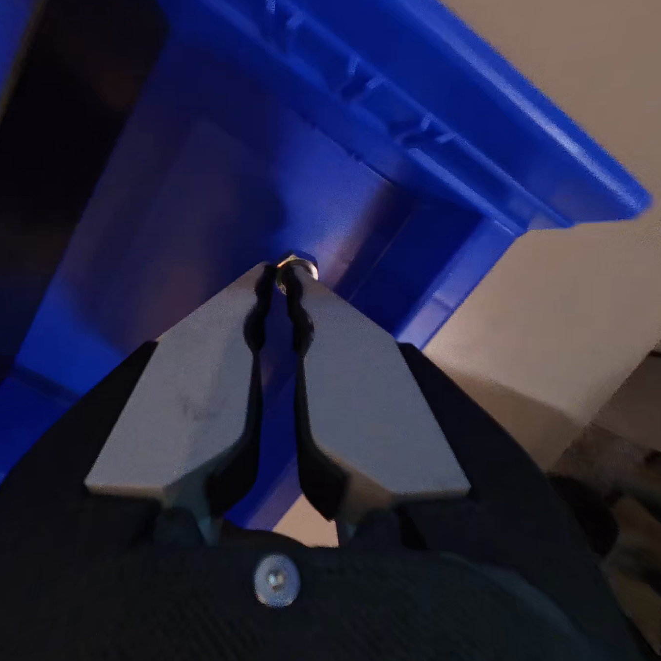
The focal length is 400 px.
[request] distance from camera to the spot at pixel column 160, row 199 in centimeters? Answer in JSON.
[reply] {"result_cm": 16.5}
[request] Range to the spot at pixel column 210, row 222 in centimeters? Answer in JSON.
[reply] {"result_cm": 17.3}
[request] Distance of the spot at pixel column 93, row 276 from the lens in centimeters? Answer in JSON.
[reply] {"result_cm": 17.3}
